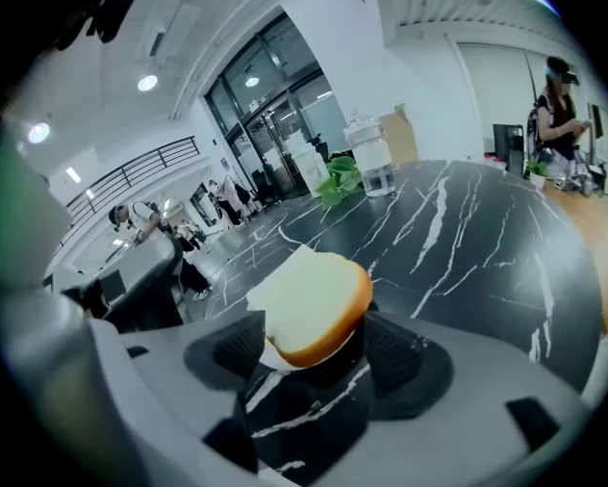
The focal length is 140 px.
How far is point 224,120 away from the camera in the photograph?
327.7 cm

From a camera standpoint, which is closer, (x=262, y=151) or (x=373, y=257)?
(x=373, y=257)

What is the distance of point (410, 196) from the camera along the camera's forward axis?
248mm

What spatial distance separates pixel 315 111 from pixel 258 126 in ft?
5.20

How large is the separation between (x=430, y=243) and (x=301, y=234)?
24.2 cm

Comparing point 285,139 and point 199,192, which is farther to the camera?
point 199,192

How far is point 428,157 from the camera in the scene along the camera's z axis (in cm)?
181.5

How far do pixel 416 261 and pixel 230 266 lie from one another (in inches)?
15.59

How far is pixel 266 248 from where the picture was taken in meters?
0.35

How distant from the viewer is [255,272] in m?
0.28

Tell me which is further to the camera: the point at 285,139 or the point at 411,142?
the point at 285,139

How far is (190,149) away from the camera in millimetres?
3622

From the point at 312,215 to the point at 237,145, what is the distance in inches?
188.58

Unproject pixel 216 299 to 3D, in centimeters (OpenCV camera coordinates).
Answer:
(-17.5, 11.3, 26.0)

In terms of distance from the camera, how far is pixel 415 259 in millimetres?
140

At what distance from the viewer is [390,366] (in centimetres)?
5.2

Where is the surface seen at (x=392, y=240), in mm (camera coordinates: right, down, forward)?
(123, -4, 181)
